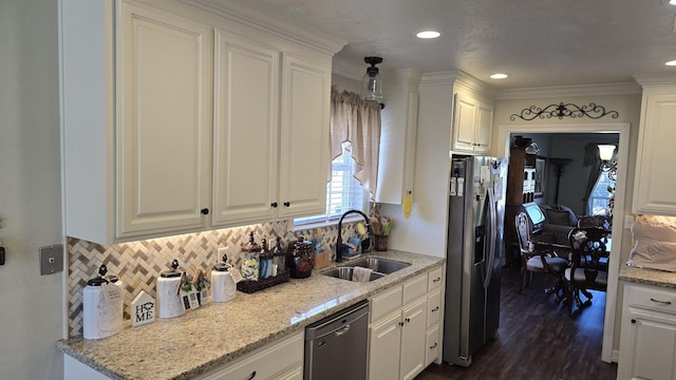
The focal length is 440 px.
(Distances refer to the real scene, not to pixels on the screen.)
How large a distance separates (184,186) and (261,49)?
0.81m

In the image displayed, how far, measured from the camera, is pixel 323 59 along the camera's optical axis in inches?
104

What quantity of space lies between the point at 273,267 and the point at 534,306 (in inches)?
155

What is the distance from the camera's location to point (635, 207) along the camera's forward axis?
137 inches

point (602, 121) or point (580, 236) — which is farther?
point (580, 236)

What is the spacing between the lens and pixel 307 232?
3.18 meters

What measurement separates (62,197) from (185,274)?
2.18 ft

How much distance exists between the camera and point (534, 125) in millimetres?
4203

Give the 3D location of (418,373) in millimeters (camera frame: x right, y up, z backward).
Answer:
(618, -1401, -3385)

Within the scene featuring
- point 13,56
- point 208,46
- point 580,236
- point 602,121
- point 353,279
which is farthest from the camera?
point 580,236

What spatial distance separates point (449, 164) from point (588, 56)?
120 centimetres

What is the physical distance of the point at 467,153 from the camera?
3838 millimetres

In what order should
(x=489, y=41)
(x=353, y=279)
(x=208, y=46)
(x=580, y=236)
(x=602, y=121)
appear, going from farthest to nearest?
1. (x=580, y=236)
2. (x=602, y=121)
3. (x=353, y=279)
4. (x=489, y=41)
5. (x=208, y=46)

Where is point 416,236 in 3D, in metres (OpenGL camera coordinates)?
(0.67, -0.40, -3.75)

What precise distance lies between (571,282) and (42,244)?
4.91 m

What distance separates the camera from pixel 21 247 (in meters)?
1.71

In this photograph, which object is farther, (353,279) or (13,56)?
(353,279)

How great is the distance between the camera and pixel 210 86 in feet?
6.44

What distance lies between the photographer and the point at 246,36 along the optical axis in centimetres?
213

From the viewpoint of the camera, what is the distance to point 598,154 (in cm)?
896

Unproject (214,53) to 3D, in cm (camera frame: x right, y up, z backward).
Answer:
(-55, 61, -197)

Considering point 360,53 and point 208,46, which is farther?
point 360,53

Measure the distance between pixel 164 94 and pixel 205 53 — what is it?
0.94 feet
